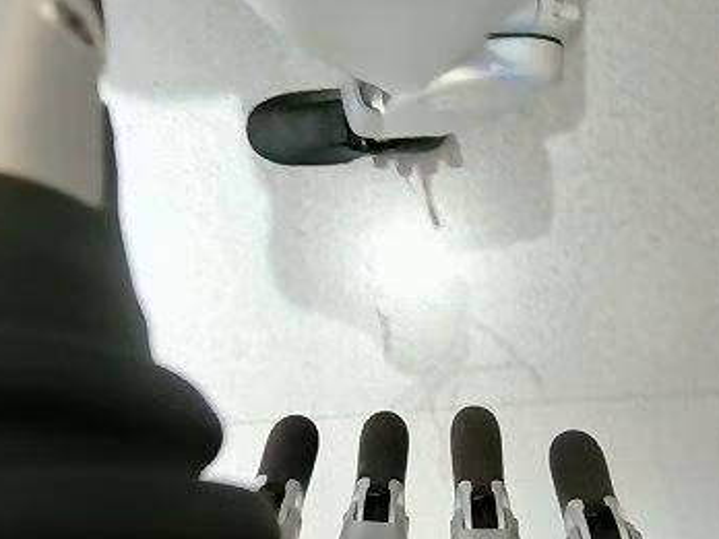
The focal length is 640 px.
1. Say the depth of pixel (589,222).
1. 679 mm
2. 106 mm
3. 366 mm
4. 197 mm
1. 679 mm
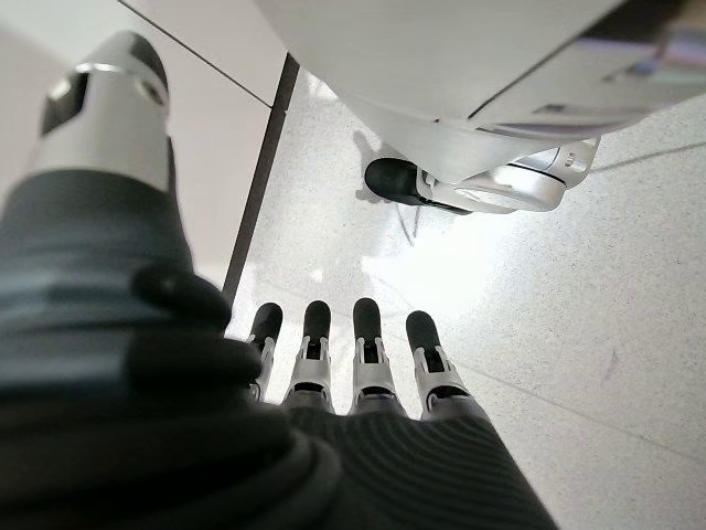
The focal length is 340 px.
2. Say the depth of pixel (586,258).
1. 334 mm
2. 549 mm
2. 549 mm
